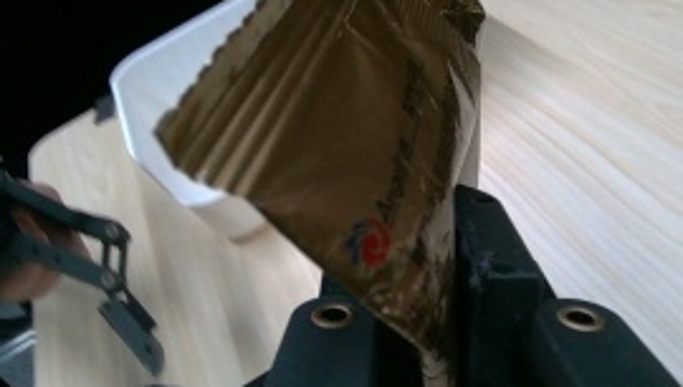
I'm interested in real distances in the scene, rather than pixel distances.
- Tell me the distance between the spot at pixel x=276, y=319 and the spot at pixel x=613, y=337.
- 27.6 cm
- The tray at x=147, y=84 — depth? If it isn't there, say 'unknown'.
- 41.7 cm
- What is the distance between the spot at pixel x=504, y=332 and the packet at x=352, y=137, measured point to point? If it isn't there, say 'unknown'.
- 3.5 cm
